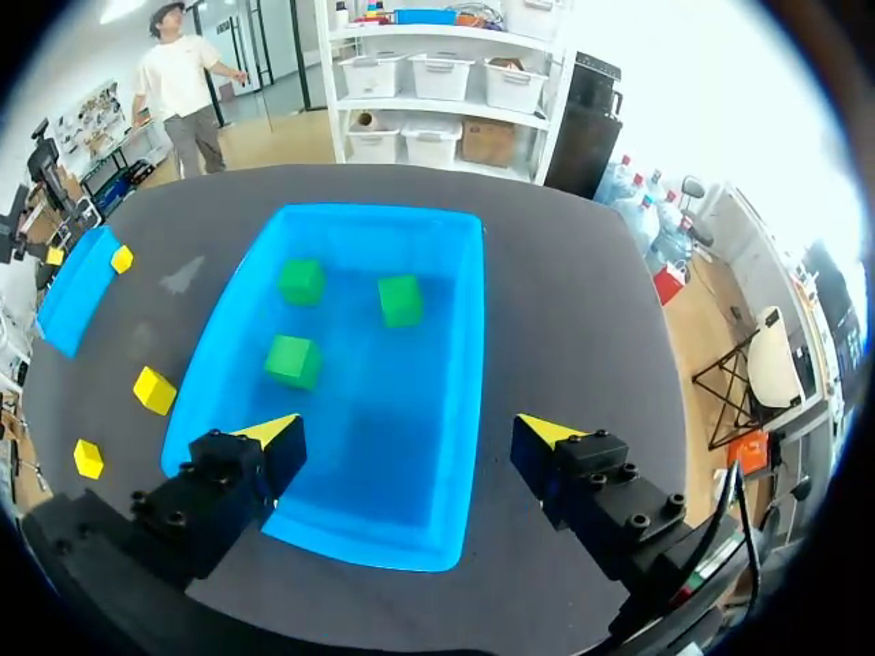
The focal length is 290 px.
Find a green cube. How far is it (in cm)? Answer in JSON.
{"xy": [399, 293], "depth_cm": 21.4}
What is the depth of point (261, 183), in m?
0.372
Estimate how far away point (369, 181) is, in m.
0.358
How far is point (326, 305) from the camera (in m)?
0.242
